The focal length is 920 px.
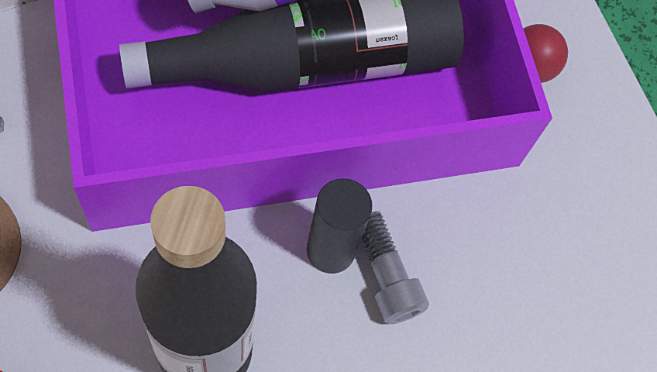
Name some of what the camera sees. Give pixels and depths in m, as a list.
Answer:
- cylinder [338, 225]: 0.535 m
- bottle [306, 46]: 0.611 m
- bolt [392, 275]: 0.589 m

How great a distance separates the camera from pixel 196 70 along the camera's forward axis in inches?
24.29

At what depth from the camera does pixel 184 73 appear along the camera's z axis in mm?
616

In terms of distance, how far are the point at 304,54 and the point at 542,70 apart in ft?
0.568

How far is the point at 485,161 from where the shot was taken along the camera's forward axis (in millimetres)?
634

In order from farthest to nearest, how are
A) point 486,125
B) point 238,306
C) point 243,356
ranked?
1. point 486,125
2. point 243,356
3. point 238,306

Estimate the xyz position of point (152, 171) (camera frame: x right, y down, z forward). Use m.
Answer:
(-0.105, -0.009, 0.547)

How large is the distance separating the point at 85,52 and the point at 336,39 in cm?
18.4

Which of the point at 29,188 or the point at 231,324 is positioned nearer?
the point at 231,324

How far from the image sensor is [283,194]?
614 mm

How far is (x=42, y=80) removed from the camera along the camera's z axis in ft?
2.124

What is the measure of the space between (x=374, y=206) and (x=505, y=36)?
147 mm

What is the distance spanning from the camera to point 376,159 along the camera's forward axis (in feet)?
1.939

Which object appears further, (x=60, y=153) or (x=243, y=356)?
(x=60, y=153)

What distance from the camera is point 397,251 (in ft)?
1.978

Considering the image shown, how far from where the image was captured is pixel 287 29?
0.609m

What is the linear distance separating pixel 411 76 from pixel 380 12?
0.069 metres

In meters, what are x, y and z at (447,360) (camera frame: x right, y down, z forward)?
(0.077, 0.113, 0.596)
